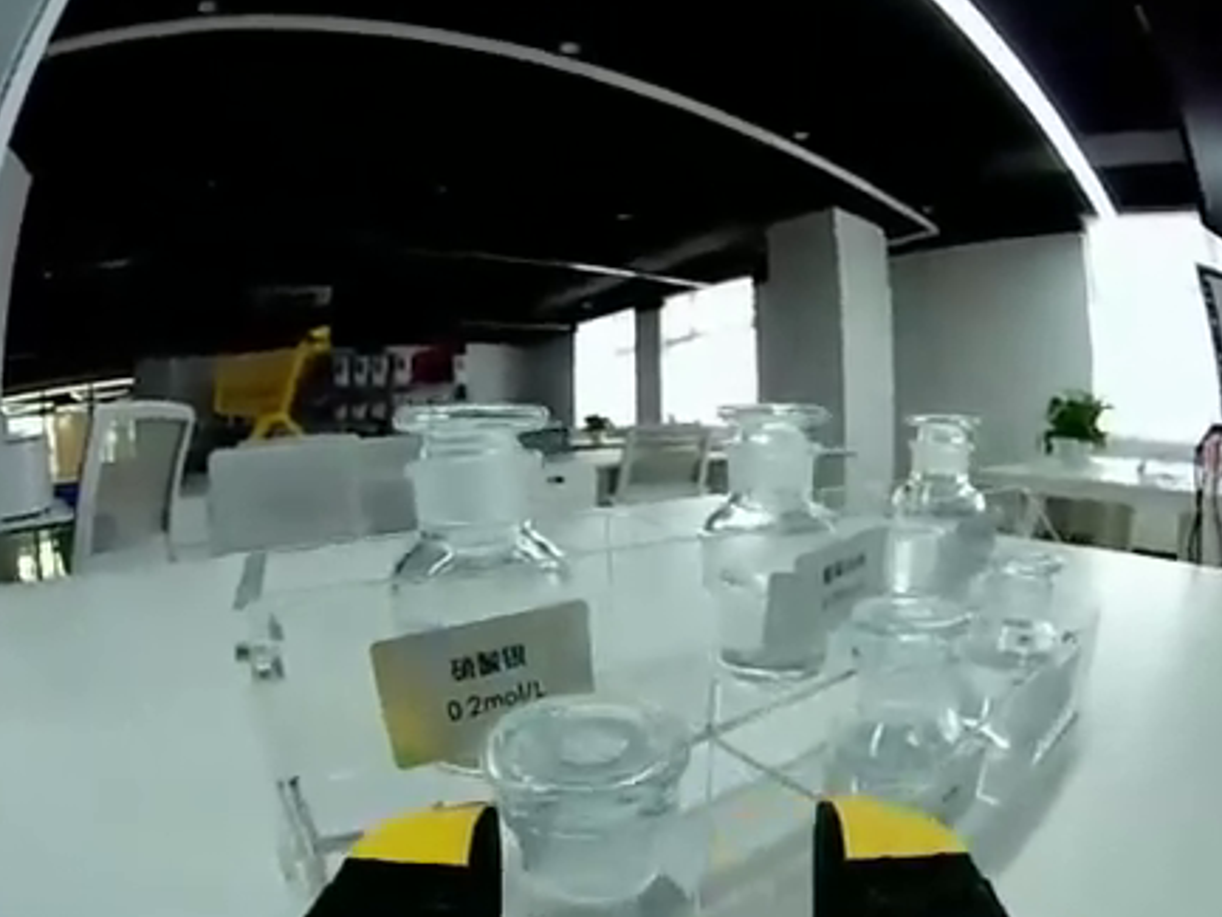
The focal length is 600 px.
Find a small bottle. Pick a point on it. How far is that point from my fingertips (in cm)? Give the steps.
Where the fingertips would meet: at (641, 748), depth ≈ 12.4 cm
Small bottle: at (769, 520), depth ≈ 19.2 cm
Ahead = object depth - fingertip depth = 19.2 - 12.4 = 6.8 cm
Right of the fingertips ≈ 4.0 cm
Down from the fingertips ≈ -5.0 cm
Straight-line distance = √(ahead² + right² + down²) = √(6.8² + 4.0² + (-5.0)²) = 9.3 cm
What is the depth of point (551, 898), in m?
0.11
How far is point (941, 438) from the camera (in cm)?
26.3
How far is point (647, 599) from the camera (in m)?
0.15
